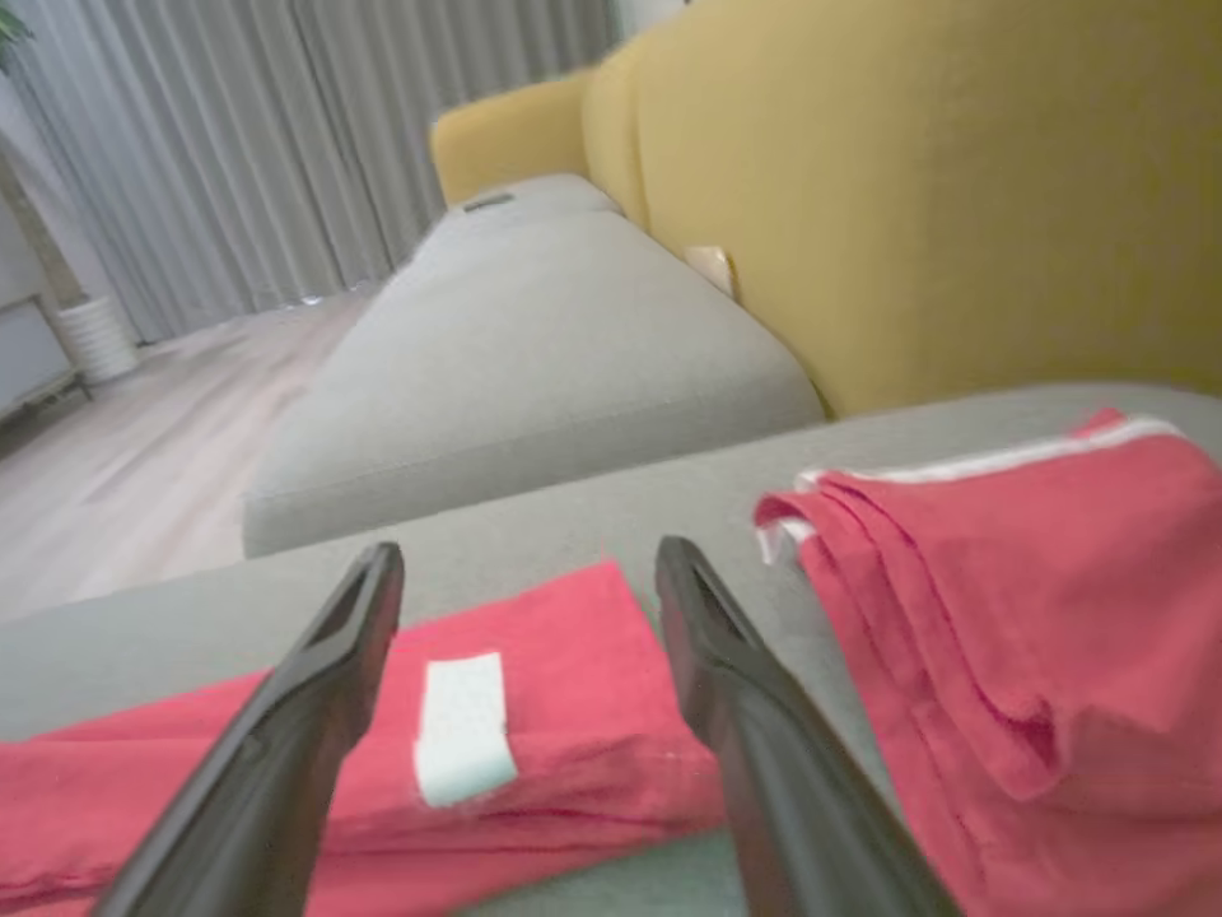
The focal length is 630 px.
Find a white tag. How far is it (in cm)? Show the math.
Location: (465, 766)
Endpoints: (419, 737), (506, 724)
Apparent span = √((506 - 419)² + (737 - 724)²) = 88 px
Real span ≈ 2.5 cm
Depth = focal length · real span / apparent span = 630 · 2.5 / 88 = 17.9 cm
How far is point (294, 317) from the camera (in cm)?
328.5
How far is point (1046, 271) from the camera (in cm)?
40.1
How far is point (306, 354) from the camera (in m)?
2.50
